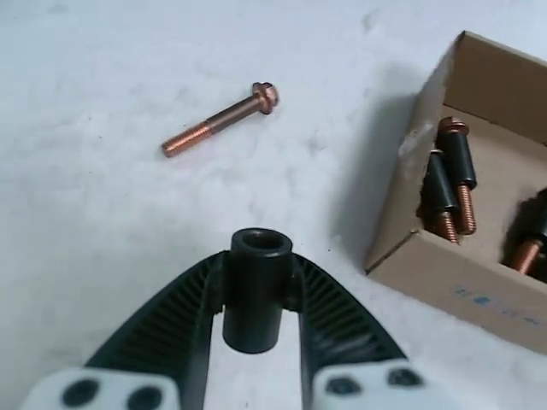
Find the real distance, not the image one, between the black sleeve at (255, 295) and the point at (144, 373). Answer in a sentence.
Measured in 3D, the distance from the black sleeve at (255, 295) to the point at (144, 373) is 0.047 metres.
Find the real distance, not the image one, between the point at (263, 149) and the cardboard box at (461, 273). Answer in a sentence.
Measured in 3D, the distance from the point at (263, 149) to the cardboard box at (461, 273) is 0.125 metres.
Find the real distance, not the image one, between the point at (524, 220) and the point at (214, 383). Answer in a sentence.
Measured in 3D, the distance from the point at (524, 220) to the point at (214, 383) is 0.192 metres.
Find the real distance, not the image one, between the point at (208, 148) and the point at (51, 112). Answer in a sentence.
Measured in 3D, the distance from the point at (208, 148) to the point at (51, 112) is 0.092 metres.
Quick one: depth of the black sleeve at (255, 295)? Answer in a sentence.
The camera sees the black sleeve at (255, 295) at a depth of 0.120 metres.
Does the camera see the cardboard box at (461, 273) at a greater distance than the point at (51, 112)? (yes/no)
no
